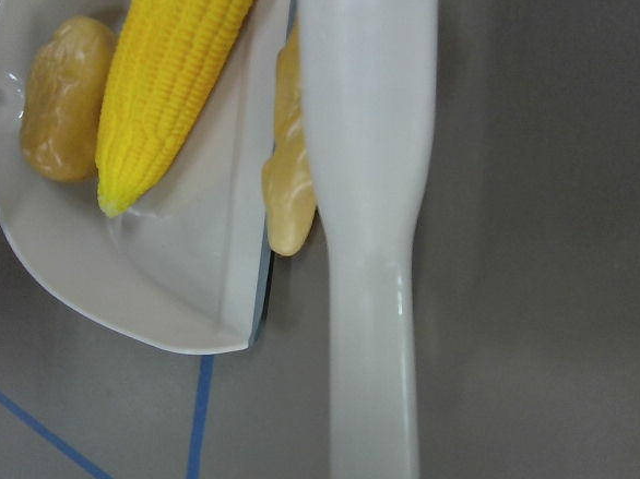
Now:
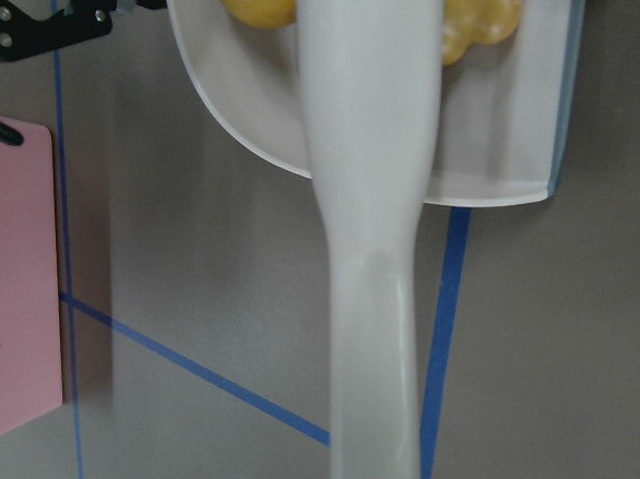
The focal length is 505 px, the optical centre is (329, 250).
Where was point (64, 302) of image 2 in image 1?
out of view
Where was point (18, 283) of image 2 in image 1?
out of view
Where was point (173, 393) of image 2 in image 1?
[9, 440]
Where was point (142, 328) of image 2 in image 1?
out of view
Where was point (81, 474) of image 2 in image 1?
out of view
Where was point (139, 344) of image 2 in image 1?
out of view
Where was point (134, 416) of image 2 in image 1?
out of view
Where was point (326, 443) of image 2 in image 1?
out of view
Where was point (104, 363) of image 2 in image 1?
out of view
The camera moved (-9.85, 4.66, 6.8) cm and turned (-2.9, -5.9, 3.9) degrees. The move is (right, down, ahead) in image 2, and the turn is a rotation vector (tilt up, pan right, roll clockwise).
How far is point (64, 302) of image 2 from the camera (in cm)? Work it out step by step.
Match in image 1: out of view, so can't triangulate
Estimated depth ≈ 51.6 cm
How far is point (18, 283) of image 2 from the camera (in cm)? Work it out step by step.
Match in image 1: out of view, so can't triangulate
Estimated depth ≈ 48.1 cm
